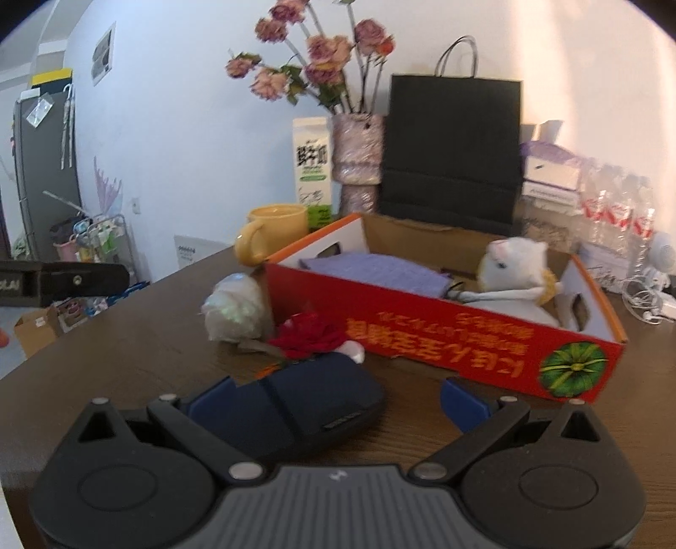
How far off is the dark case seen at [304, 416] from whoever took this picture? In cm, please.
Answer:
18.5
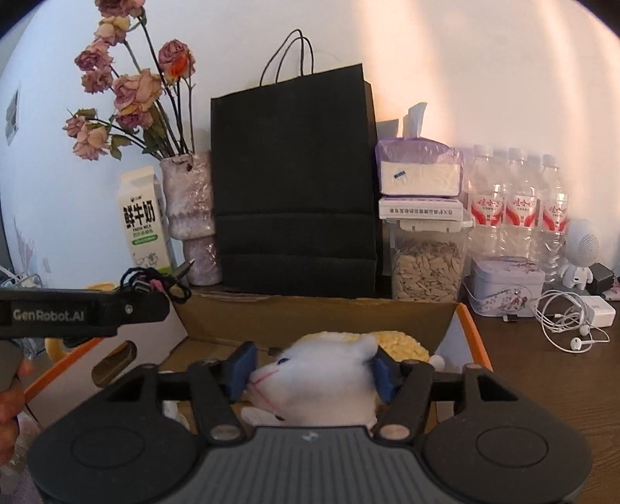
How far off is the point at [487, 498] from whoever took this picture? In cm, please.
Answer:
3.2
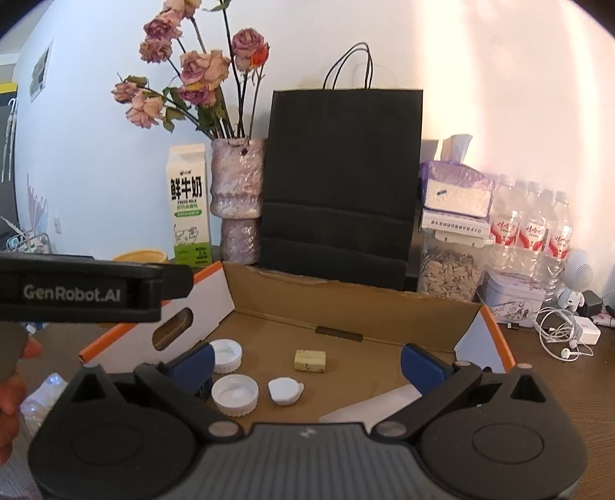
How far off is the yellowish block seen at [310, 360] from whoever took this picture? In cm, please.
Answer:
28.6
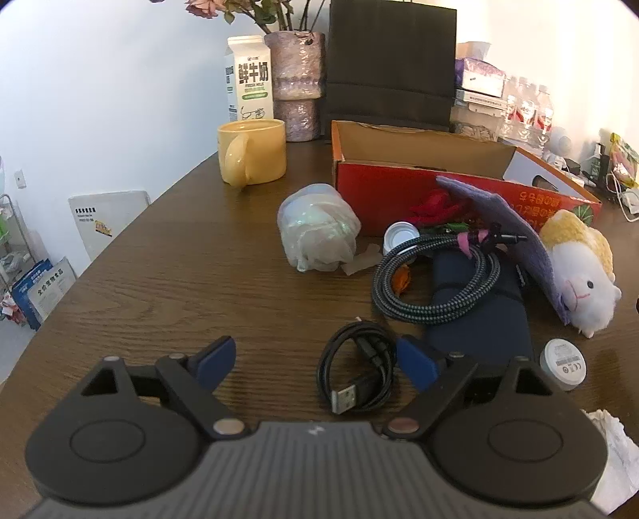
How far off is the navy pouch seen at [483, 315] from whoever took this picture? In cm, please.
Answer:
15.8
